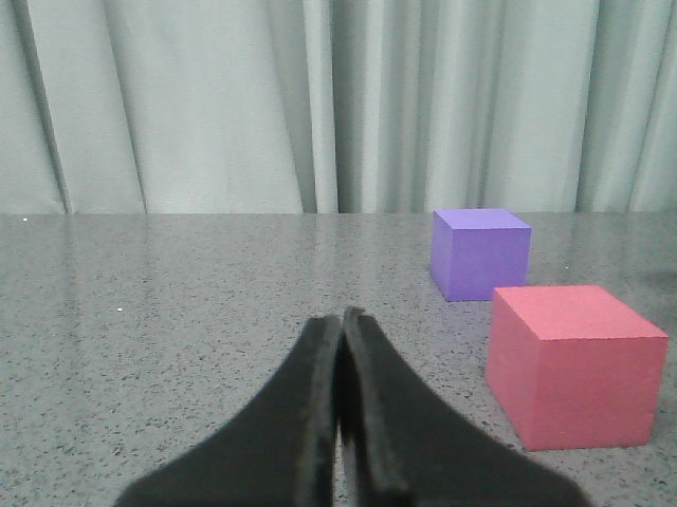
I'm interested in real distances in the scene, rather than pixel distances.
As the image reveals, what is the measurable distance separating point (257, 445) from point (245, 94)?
0.598m

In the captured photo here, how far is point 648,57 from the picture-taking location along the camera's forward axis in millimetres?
618

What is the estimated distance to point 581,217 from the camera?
64.8 cm

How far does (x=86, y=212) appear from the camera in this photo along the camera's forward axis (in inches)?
25.69

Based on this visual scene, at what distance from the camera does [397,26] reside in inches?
24.63

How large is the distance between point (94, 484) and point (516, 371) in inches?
7.89

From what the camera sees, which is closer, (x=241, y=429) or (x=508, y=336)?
(x=241, y=429)

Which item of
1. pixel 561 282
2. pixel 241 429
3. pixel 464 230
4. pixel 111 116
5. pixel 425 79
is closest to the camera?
pixel 241 429

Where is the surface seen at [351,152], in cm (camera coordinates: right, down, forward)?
(1.6, -10.1, 67.3)

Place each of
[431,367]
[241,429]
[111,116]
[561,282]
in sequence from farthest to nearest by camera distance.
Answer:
1. [111,116]
2. [561,282]
3. [431,367]
4. [241,429]

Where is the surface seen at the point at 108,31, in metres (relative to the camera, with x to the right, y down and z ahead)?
(-0.265, -0.228, 0.600)

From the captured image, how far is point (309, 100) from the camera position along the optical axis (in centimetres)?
64.6

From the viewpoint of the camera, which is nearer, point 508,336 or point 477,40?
point 508,336

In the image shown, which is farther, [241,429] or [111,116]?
[111,116]

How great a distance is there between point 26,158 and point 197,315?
0.394 metres

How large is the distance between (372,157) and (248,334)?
1.178ft

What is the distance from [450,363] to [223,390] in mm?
136

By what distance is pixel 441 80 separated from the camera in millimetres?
636

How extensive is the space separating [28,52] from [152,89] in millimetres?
145

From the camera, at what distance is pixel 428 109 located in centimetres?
66.1

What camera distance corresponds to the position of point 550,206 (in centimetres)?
67.2

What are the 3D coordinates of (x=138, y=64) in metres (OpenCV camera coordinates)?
(-0.237, -0.194, 0.614)

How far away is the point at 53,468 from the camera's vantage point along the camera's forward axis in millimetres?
235
